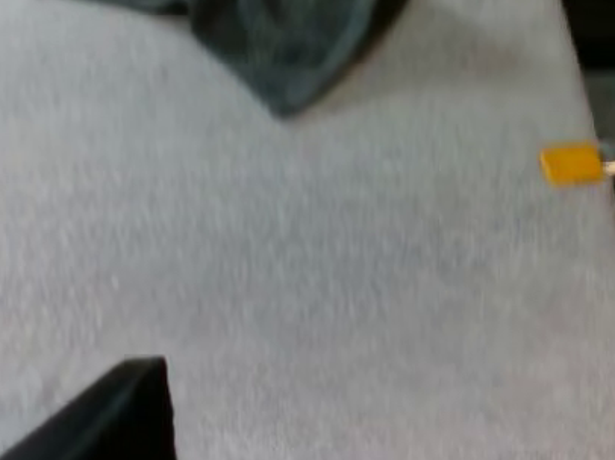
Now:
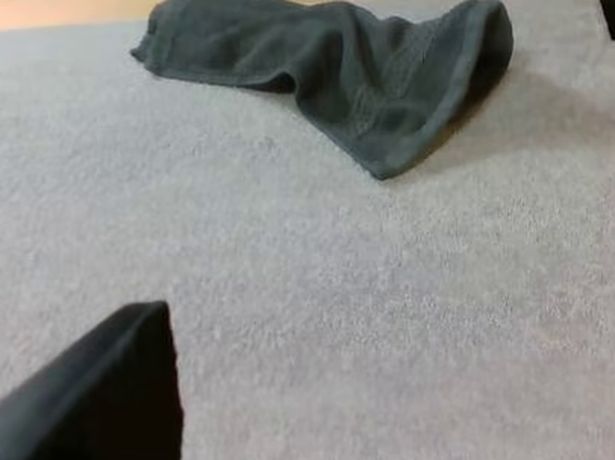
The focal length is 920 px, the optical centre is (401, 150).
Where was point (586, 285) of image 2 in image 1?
[482, 232]
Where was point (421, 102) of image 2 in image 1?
[322, 34]
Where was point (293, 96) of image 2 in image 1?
[187, 20]
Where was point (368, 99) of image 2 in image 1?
[268, 28]
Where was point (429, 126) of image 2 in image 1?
[330, 60]
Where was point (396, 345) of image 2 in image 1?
[297, 294]
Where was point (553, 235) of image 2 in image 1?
[451, 179]
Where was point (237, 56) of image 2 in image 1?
out of view
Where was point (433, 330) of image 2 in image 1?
[334, 278]
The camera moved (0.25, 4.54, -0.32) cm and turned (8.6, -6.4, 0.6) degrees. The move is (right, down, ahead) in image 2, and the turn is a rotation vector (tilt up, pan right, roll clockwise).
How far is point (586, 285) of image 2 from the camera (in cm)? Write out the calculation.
Same point in image 1: (482, 232)
Lens distortion: small
With the camera's turn undone = (482, 232) rotated by (-8.6, 6.4, -0.6) degrees = (592, 375)
Parallax in y = 375 − 285 = 90 px
Pixels from centre = 375 − 150 = 225 px
Depth = (focal length × move down − pixels from centre × move ahead) / parallax = (920 × 4.54 − 225 × (-0.32)) / 90 = (4176.8 − (-72)) / 90 = 4248.8 / 90 = 47.2 cm
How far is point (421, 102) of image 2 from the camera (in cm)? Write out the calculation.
Same point in image 1: (322, 34)
Lens distortion: small
With the camera's turn undone = (322, 34) rotated by (-8.6, 6.4, -0.6) degrees = (425, 173)
Parallax in y = 173 − 102 = 71 px
Pixels from centre = 173 − 150 = 23 px
Depth = (focal length × move down − pixels from centre × move ahead) / parallax = (920 × 4.54 − 23 × (-0.32)) / 71 = (4176.8 − (-7.36)) / 71 = 4184.16 / 71 = 58.9 cm
